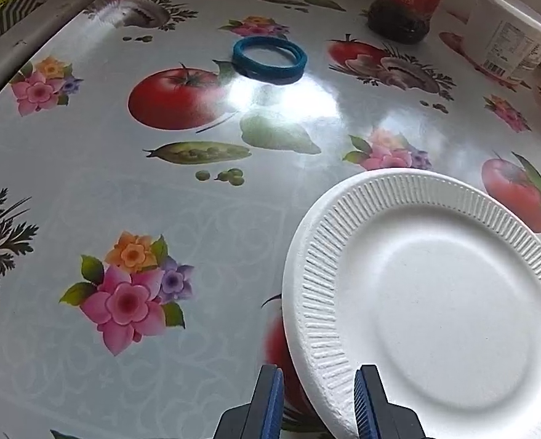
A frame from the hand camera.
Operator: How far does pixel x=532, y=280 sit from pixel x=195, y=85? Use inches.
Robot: 10 inches.
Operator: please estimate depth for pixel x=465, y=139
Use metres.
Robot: 0.26 metres.
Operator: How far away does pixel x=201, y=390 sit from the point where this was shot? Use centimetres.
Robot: 14 centimetres.
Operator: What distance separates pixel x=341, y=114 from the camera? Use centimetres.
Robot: 25 centimetres.
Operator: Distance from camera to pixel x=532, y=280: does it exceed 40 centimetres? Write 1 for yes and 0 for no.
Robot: 0
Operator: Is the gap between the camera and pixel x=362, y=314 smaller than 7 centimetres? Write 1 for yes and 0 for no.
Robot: 0
